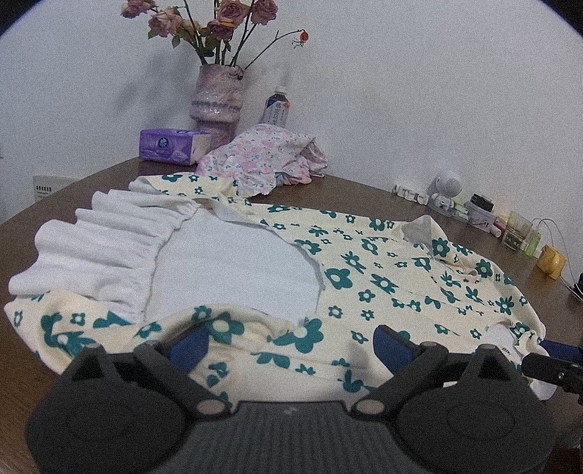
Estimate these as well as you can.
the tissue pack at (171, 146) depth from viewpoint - 479 millimetres
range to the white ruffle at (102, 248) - 191 millimetres
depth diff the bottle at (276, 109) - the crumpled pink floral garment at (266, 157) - 104 millimetres
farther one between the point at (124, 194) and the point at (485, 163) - The point at (485, 163)
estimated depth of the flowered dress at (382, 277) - 272 millimetres
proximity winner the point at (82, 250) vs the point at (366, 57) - The point at (82, 250)
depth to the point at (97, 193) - 254 millimetres
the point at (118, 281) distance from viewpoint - 167 millimetres
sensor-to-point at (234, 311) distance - 145 millimetres
